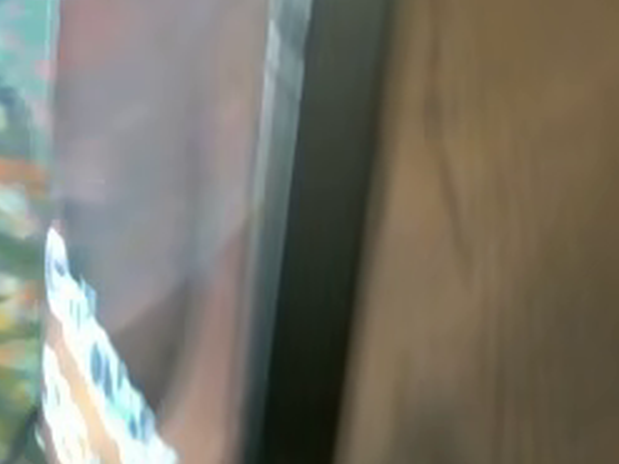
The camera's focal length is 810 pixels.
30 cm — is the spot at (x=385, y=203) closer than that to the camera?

no

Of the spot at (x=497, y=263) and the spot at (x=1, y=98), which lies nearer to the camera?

spot at (x=497, y=263)

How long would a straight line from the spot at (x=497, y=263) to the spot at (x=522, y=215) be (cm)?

2.5

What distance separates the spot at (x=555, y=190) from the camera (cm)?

35.7

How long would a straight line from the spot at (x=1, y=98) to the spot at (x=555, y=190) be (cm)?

73.6

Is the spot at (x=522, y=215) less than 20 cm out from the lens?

no

